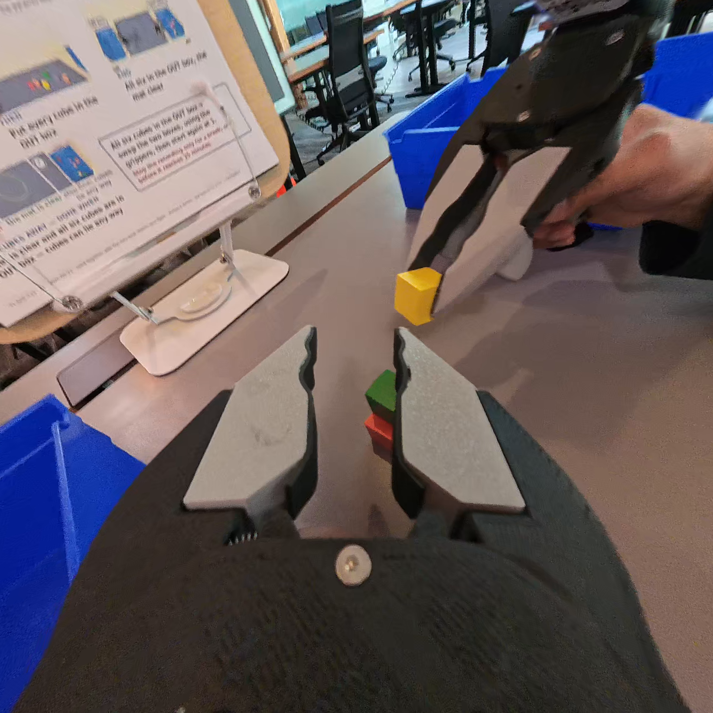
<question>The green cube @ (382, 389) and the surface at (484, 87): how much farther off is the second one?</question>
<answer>24.2 centimeters</answer>
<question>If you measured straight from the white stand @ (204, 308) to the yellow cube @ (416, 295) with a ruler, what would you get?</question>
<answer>33.3 centimeters</answer>
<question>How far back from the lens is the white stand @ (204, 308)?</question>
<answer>40.5 centimeters</answer>
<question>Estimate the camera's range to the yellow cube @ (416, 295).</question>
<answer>17.8 centimeters</answer>
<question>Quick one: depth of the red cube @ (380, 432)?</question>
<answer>20.7 centimeters</answer>
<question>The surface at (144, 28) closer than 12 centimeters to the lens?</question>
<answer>no</answer>
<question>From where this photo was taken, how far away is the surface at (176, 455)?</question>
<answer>7.2 centimeters</answer>
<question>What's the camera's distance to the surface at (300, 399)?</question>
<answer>9.0 centimeters</answer>
